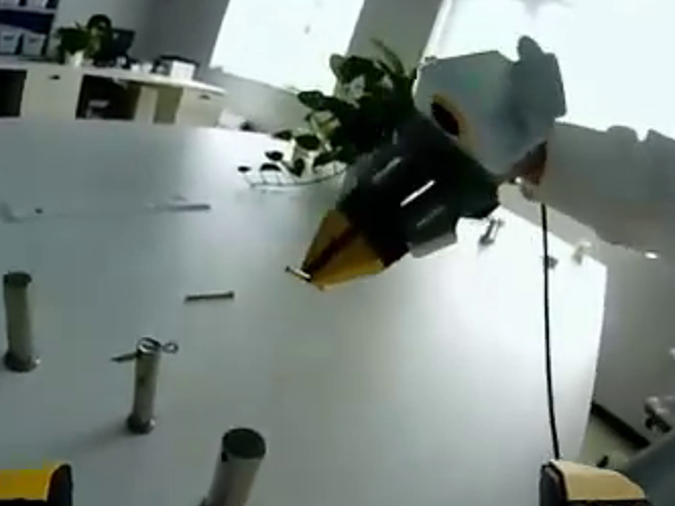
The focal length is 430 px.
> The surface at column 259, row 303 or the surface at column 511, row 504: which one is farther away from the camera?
the surface at column 259, row 303
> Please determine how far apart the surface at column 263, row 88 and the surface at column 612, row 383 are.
roughly 3.42 m
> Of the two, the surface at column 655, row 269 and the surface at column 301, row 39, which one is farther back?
the surface at column 301, row 39
